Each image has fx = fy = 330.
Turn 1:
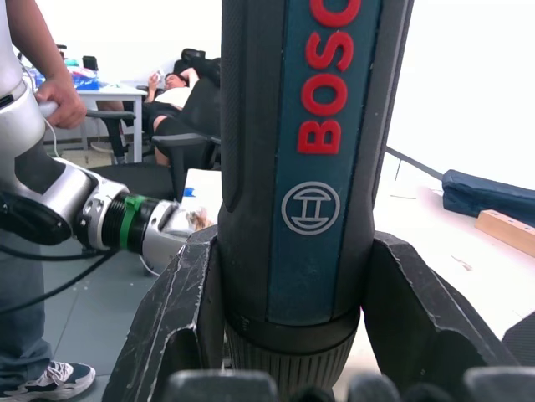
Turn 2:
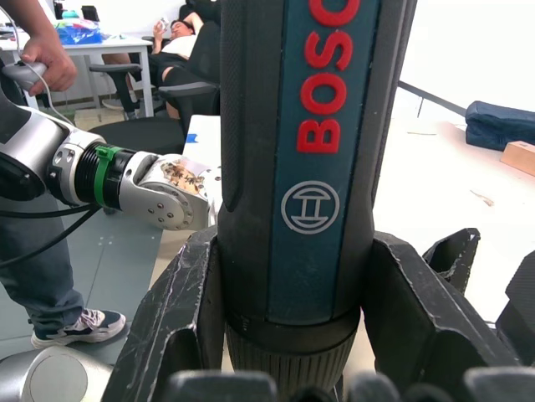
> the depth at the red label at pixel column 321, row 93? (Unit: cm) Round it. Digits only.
6
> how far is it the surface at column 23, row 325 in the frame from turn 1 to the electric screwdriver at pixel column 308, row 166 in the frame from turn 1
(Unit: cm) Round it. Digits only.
98
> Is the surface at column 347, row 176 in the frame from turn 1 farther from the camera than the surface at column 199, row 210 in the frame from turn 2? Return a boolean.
False
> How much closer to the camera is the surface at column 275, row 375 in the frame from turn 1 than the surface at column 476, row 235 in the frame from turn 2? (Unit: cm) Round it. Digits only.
4
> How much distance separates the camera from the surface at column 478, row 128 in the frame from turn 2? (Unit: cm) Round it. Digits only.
60
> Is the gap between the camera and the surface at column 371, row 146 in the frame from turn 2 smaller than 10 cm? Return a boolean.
True
